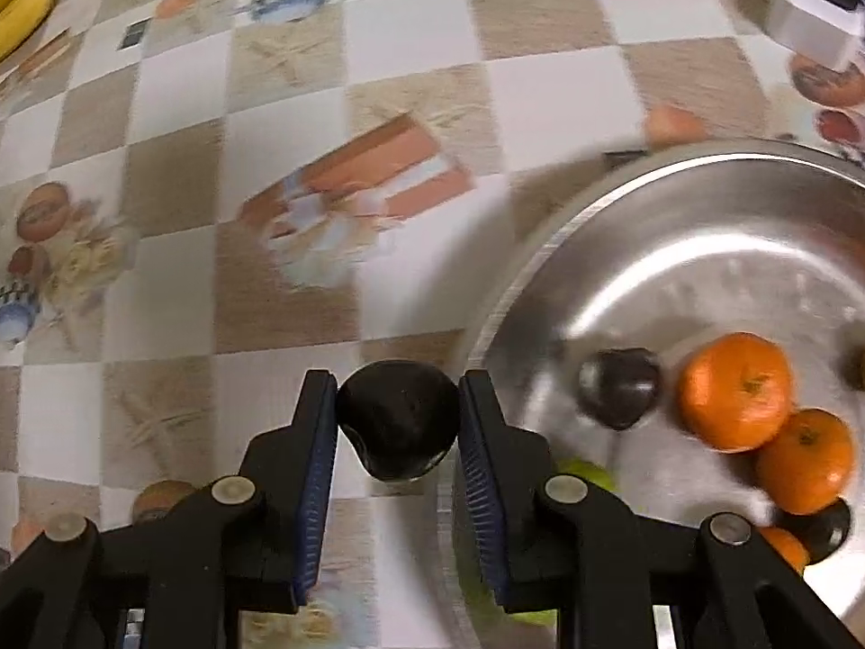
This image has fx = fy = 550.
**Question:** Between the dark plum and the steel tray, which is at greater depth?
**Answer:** The steel tray.

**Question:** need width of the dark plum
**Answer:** Approx. 2.6 cm.

